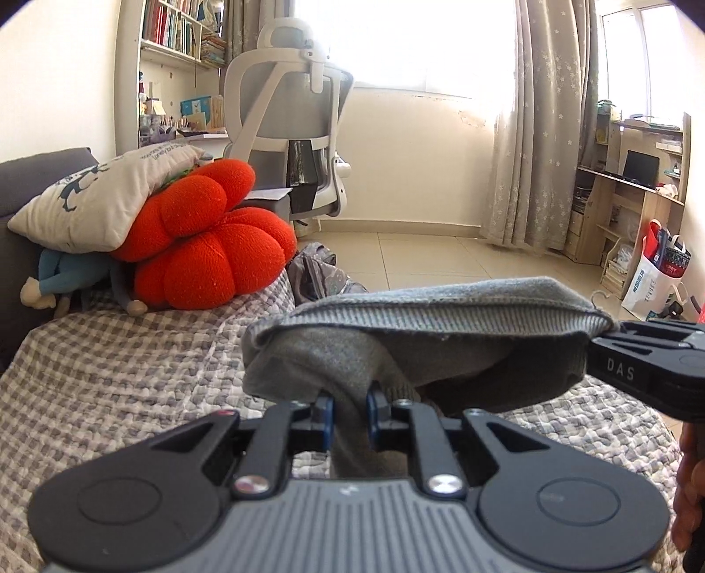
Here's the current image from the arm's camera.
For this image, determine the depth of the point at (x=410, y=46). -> Roughly 1702 mm
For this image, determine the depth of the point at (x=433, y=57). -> Roughly 1730 mm
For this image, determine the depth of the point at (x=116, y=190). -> Roughly 473 mm
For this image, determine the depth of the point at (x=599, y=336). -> Roughly 139 mm
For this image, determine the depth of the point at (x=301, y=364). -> Roughly 137 mm
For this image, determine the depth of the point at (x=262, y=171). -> Roughly 1007 mm
